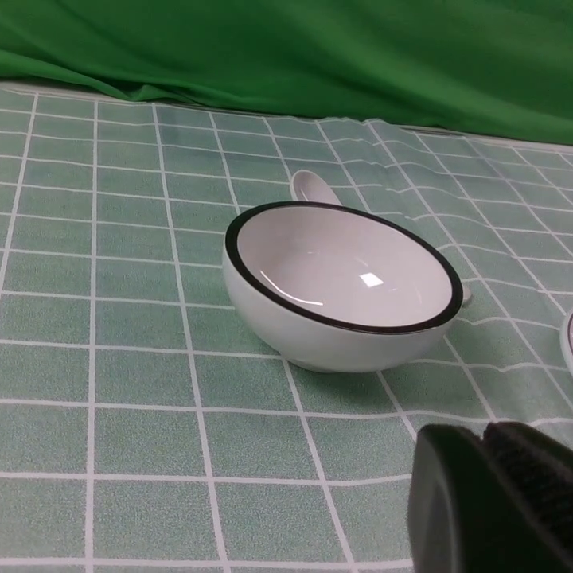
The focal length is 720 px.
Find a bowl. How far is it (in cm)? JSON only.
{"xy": [342, 287], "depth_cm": 37.4}
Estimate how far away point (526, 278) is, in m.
0.462
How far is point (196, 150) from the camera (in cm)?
53.9
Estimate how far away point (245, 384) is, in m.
0.338
